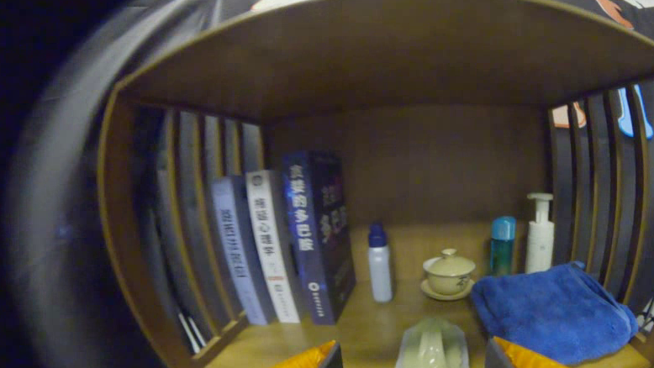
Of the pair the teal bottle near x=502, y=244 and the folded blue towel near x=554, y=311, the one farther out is the teal bottle.
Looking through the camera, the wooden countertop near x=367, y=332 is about 0.307 meters away.
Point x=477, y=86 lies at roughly 0.337 meters from the camera.
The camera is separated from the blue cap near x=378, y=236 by 0.397 meters.
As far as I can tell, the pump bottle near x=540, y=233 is 0.325 meters from the camera.
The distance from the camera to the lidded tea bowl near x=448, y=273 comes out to 0.338 meters.
